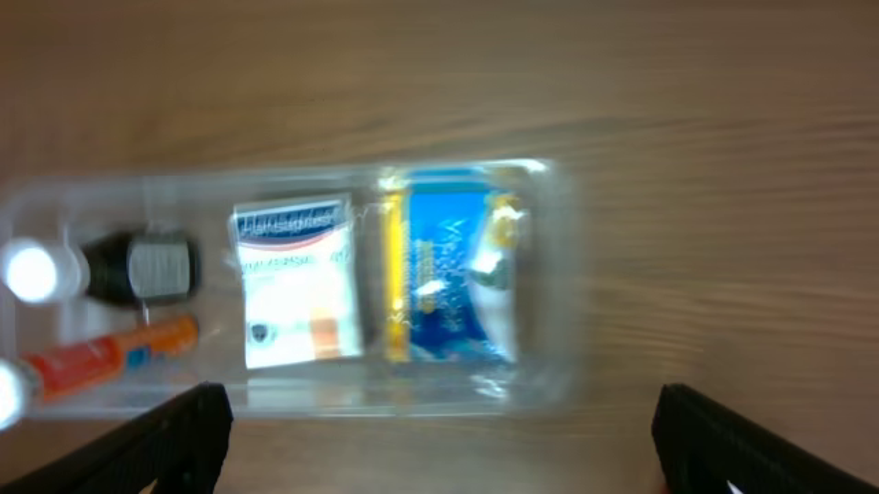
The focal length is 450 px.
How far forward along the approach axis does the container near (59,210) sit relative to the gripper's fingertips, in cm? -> 25
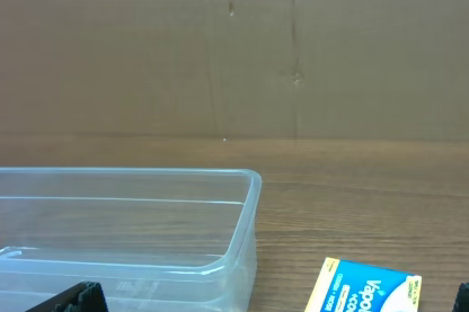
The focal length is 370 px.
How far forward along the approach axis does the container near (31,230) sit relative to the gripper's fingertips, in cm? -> 26
